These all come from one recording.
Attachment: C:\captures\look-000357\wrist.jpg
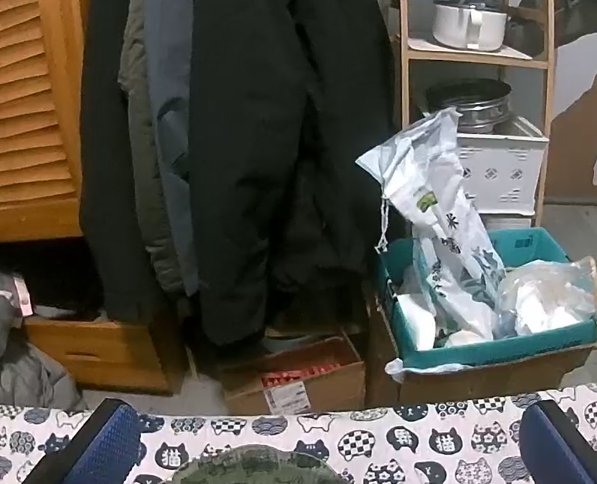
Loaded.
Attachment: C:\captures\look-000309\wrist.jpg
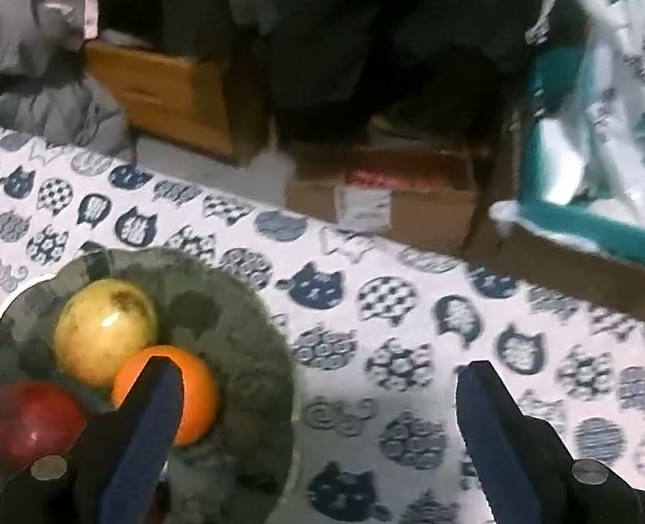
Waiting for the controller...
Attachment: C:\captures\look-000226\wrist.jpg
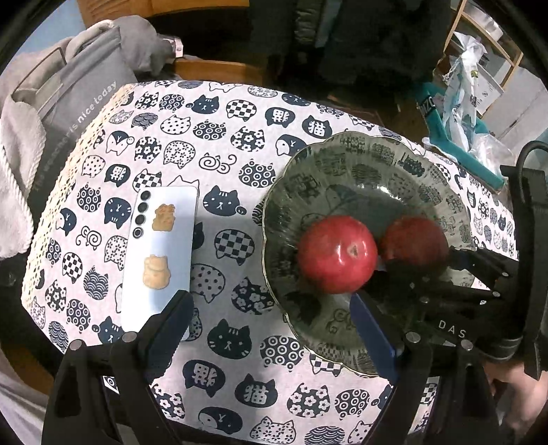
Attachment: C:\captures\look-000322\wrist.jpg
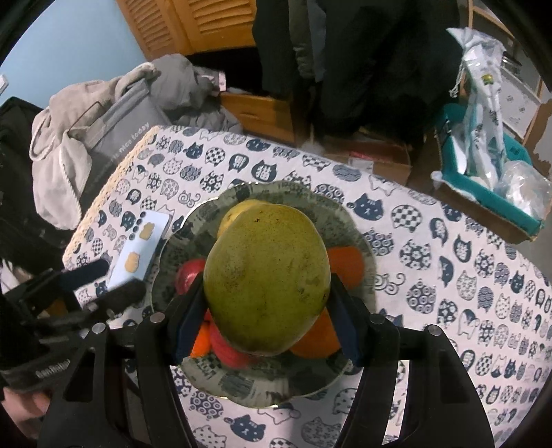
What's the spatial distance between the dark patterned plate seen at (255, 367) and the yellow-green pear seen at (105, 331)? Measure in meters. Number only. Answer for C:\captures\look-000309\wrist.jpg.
0.102
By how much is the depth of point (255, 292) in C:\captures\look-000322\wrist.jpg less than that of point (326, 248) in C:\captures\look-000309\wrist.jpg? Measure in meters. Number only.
0.292
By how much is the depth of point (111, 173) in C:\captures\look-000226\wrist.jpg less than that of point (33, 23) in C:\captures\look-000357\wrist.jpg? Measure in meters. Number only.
0.373
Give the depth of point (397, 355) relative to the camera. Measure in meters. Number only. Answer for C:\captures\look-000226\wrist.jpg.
0.059
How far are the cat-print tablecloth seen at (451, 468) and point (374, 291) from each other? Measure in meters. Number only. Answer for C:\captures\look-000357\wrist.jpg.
0.379
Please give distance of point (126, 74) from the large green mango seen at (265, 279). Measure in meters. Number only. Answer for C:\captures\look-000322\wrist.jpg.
0.742
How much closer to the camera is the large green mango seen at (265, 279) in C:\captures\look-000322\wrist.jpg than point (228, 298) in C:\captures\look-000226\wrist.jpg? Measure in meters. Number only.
0.111
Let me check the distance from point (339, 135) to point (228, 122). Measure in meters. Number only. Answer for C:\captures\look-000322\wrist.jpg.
0.447
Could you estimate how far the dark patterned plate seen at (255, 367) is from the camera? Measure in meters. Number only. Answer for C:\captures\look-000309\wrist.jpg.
0.336
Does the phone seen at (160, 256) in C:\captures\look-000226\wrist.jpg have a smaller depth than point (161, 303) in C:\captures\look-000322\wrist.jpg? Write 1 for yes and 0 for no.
1
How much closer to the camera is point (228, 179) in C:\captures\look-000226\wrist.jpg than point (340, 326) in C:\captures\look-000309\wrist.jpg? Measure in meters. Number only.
0.105
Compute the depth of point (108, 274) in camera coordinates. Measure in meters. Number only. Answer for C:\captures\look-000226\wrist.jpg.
0.180
